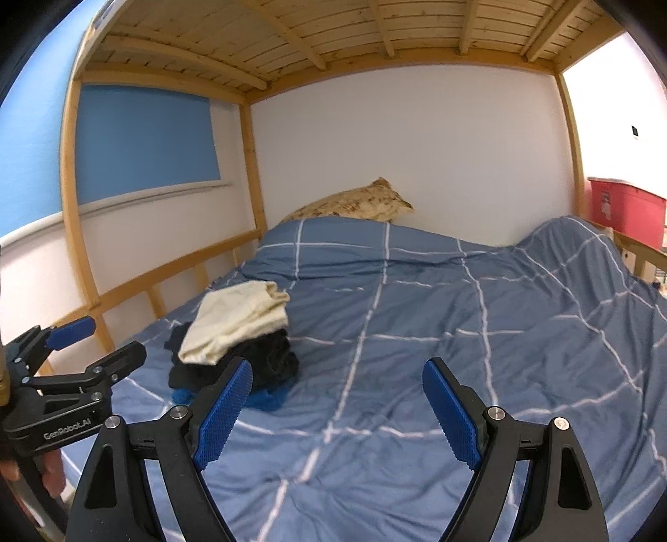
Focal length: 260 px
Operator: Find the depth of pixel 276,164. Answer in a sentence.
Robot: Pixel 276,164 appears at a camera distance of 1387 millimeters.
Operator: How far does the camera sit from pixel 471,158? Answer in a sentence.
Robot: The camera's distance to pixel 471,158 comes out to 1040 millimeters.
Operator: Pixel 378,431 or pixel 417,265, farther from camera? Answer in a sentence.
Robot: Seen from the camera, of pixel 378,431 and pixel 417,265 the further one is pixel 417,265.
Operator: What is the distance between the camera and pixel 360,260? Answer in a sentence.
Robot: The range from the camera to pixel 360,260 is 944 millimeters.
Operator: Tell me how far it is between pixel 378,431 and pixel 471,158. Answer in a sentence.
Robot: A straight line from pixel 378,431 to pixel 471,158 would be 1263 millimeters long.
